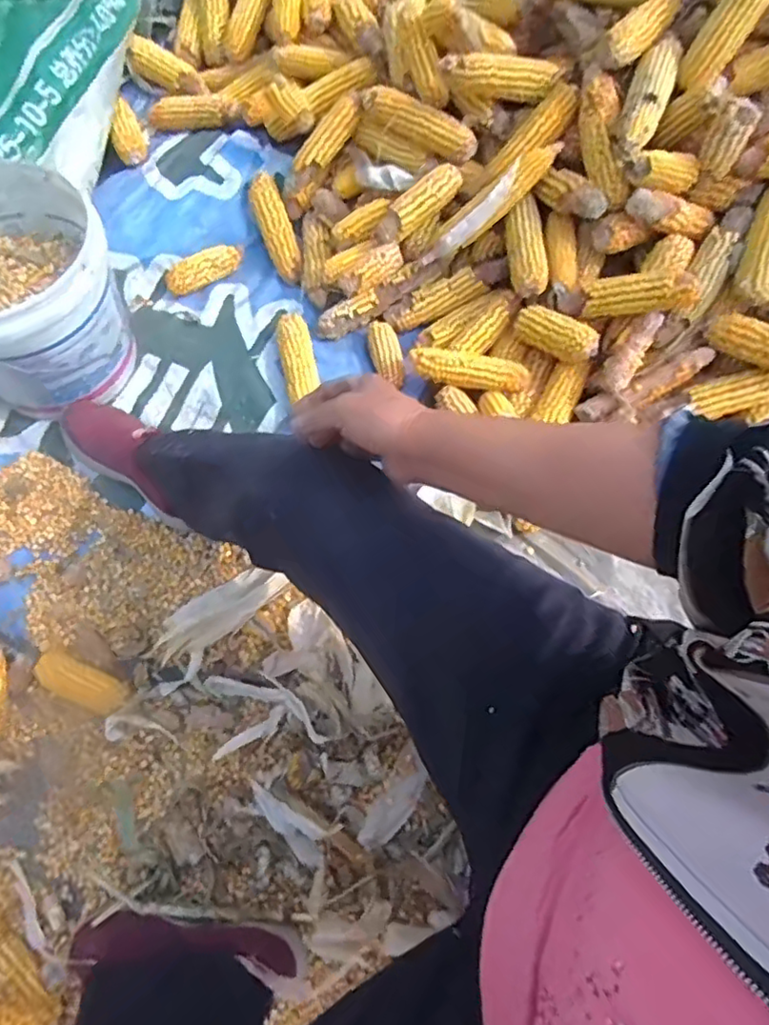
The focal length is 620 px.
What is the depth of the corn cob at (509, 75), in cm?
86.4
